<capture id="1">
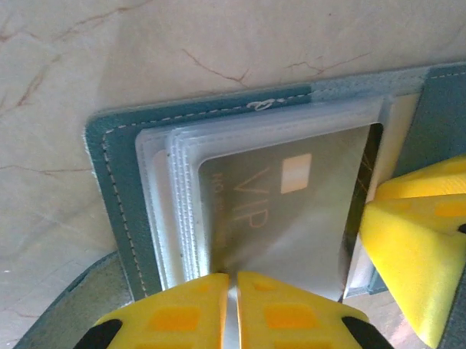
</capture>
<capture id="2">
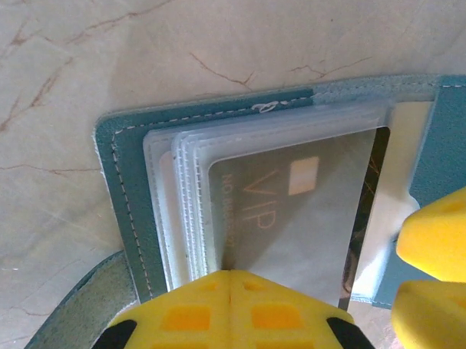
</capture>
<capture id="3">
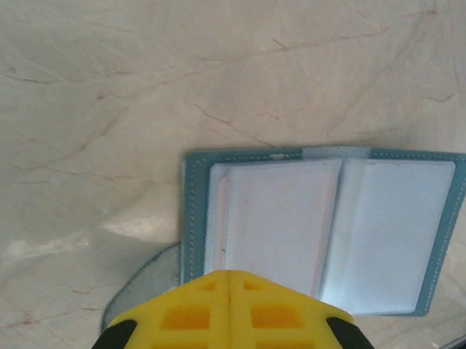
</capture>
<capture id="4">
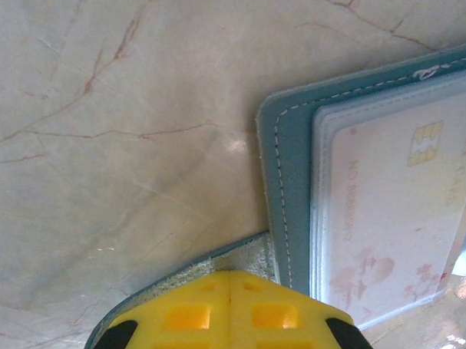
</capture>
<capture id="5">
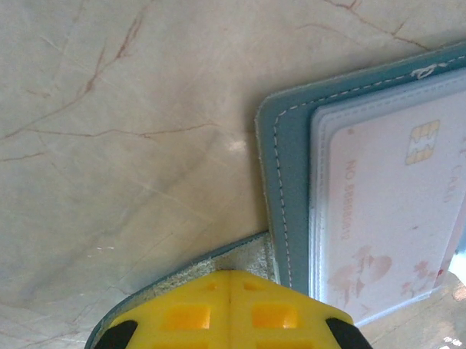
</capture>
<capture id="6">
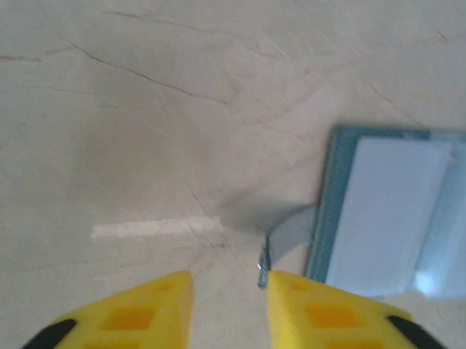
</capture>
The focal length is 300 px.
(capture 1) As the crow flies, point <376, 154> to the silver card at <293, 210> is 3 cm.
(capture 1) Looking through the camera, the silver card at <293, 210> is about 9 cm away.
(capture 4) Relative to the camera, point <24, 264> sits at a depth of 7 cm.
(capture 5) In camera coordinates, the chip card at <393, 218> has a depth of 9 cm.
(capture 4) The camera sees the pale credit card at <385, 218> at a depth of 9 cm.
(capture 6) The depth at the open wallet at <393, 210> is 16 cm.
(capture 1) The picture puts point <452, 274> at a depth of 7 cm.
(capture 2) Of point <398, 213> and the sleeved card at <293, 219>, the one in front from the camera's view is the sleeved card at <293, 219>.
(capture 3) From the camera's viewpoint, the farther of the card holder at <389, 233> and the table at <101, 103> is the card holder.
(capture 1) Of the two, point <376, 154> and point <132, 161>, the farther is point <376, 154>.
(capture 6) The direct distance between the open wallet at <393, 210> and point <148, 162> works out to 13 cm.
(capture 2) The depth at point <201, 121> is 8 cm.
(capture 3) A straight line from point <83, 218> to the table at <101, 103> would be 4 cm long.
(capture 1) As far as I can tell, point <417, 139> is 11 cm from the camera.
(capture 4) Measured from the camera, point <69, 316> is 8 cm away.
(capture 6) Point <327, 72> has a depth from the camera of 14 cm.
